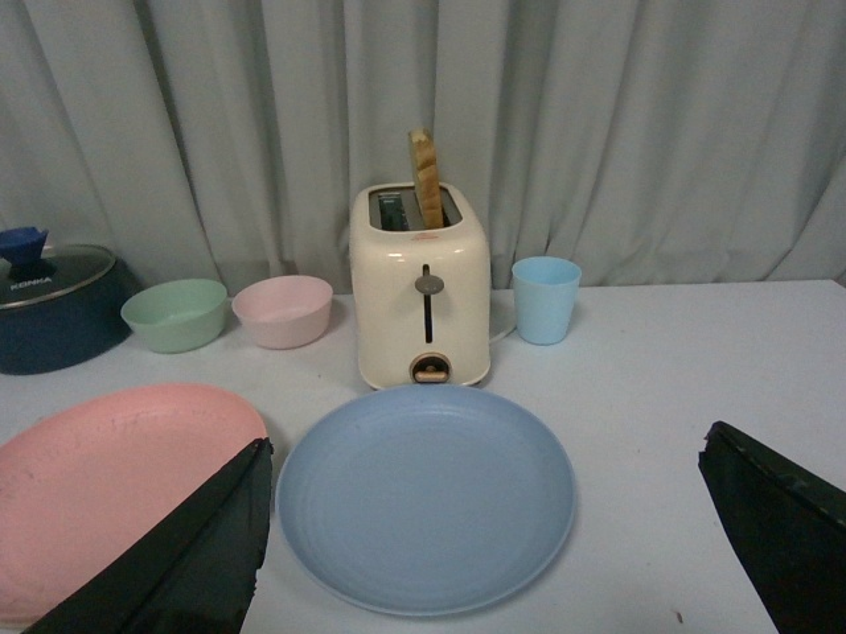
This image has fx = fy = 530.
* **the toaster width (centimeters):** 13
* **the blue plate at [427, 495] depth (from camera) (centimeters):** 41
